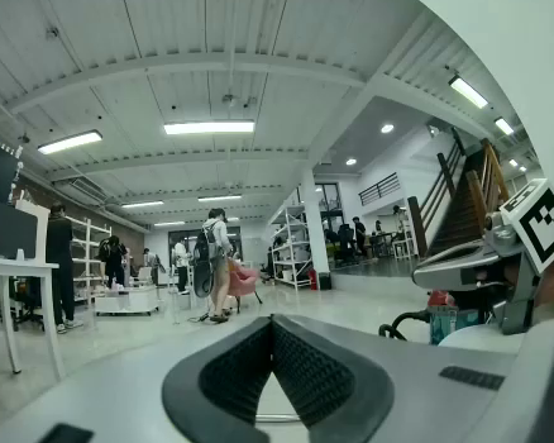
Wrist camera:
Pixel column 373, row 314 appears at a camera distance of 5.8 feet.
Checking pixel column 116, row 193 against pixel column 235, row 284, the farther from the camera turns out to be pixel column 116, row 193.
Going straight from pixel column 116, row 193 to pixel column 373, row 314 covers 20.3 feet.
From the viewpoint of this photo, pixel column 314, row 298 is 9.8 feet away.
The depth of pixel column 191, row 305 is 10.3 feet.
A string stretched from pixel column 191, row 305 to pixel column 314, row 298 would measure 7.2 feet.
Relative to the camera, pixel column 227, row 287 sits at a depth of 7.8 feet.
